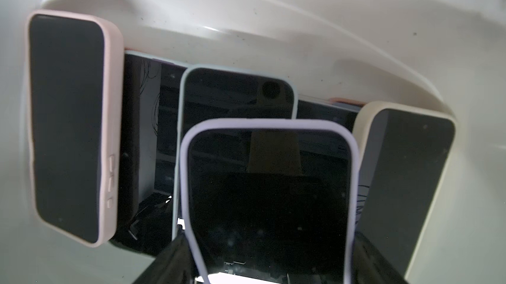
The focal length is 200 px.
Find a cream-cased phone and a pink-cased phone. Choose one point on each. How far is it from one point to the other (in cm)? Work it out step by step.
Cream-cased phone: at (406, 174), depth ≈ 13.3 cm
Pink-cased phone: at (66, 124), depth ≈ 13.8 cm
Gap across the image ≈ 23.4 cm
Depth gap = 13.8 − 13.3 = 0.5 cm
Straight-line distance = √(gap across the image² + depth gap²) = √(23.4² + 0.5²) = 23.4 cm
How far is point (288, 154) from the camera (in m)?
0.085
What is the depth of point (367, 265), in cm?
7.6
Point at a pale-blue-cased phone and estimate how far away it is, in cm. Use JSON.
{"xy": [237, 93], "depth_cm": 12.5}
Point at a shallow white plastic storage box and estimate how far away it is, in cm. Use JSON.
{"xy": [328, 29], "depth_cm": 11.7}
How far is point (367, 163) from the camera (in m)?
0.124
